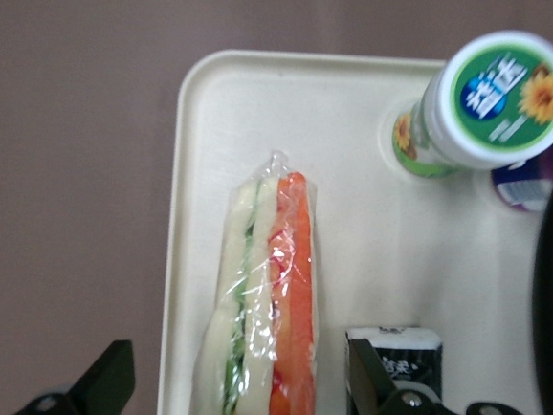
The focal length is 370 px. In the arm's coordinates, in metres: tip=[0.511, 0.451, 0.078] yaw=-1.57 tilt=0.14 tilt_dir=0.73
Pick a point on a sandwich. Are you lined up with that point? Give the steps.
Sandwich: at (261, 307)
Where the gripper would land: (245, 342)
Error right in the picture ≈ 0.005 m
Error up in the picture ≈ 0.012 m
Picture right, in the arm's axes = (cos(yaw), sin(yaw)) = (cos(-1.57), sin(-1.57)) = (0.001, -1.000)
Picture up, in the arm's axes = (-sin(yaw), cos(yaw)) = (1.000, 0.001)
Move = error right · picture right + error up · picture up = 0.005 · (0.001, -1.000) + 0.012 · (1.000, 0.001) = (0.012, -0.005) m
New position = tip + move = (0.511, 0.451) + (0.012, -0.005) = (0.523, 0.446) m
Distance to move = √(0.012² + (-0.005)²) = 0.013 m
Lined up (within 0.02 m)? 0.013 < 0.02, so yes
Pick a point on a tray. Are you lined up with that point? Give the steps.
Tray: at (197, 179)
Where the gripper would land: (245, 342)
Error right in the picture ≈ -0.045 m
Error up in the picture ≈ 0.077 m
Picture right, in the arm's axes = (cos(yaw), sin(yaw)) = (cos(-1.57), sin(-1.57)) = (0.001, -1.000)
Picture up, in the arm's axes = (-sin(yaw), cos(yaw)) = (1.000, 0.001)
Move = error right · picture right + error up · picture up = -0.045 · (0.001, -1.000) + 0.077 · (1.000, 0.001) = (0.077, 0.045) m
New position = tip + move = (0.511, 0.451) + (0.077, 0.045) = (0.588, 0.496) m
Distance to move = √(0.077² + 0.045²) = 0.089 m
Lined up (within 0.02 m)? 0.089 ≥ 0.02, so no
